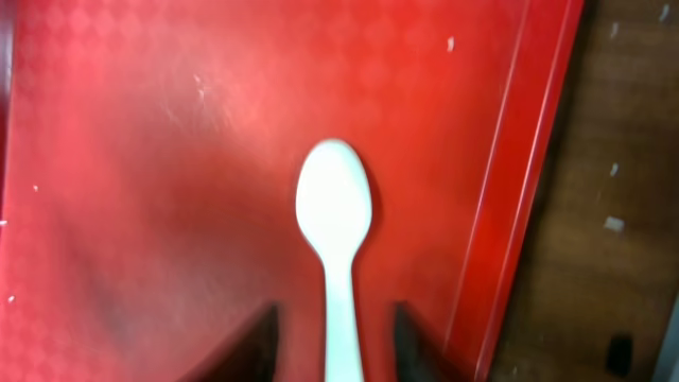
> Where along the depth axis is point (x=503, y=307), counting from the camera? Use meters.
~0.14m
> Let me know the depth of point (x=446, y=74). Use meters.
~0.15m
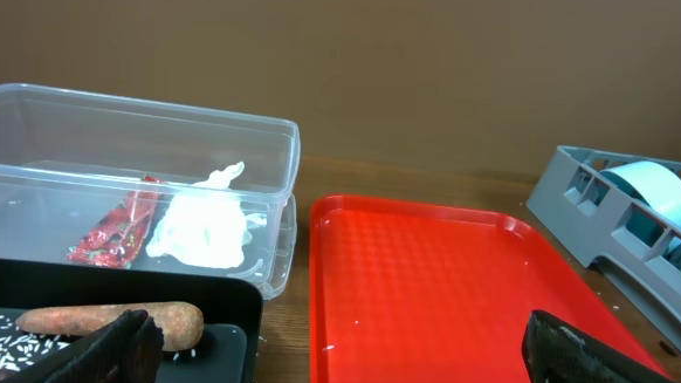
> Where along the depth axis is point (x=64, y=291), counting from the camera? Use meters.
~0.28m
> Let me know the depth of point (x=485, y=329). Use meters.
~0.34m
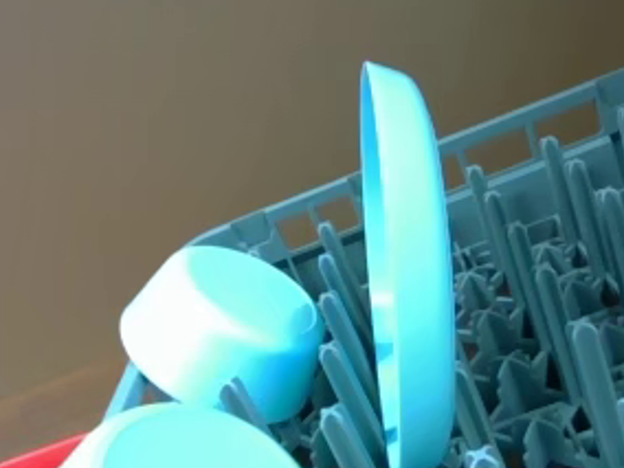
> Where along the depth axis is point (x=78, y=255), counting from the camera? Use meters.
~0.64m
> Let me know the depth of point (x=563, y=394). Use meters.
~0.36m
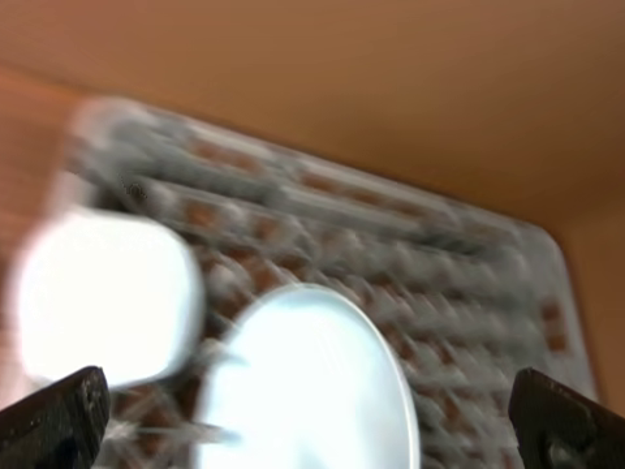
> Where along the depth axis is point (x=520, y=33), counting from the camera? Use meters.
~0.34m
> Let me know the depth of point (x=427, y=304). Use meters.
~0.45m
